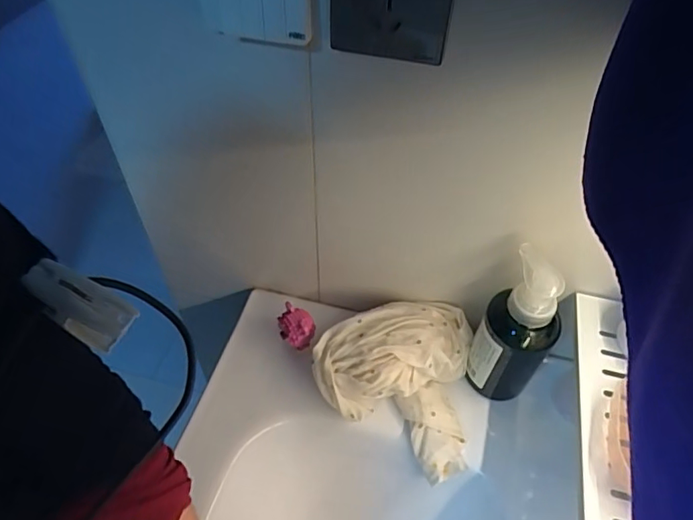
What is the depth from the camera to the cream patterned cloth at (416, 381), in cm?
55.4
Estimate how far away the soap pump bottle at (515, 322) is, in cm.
51.4
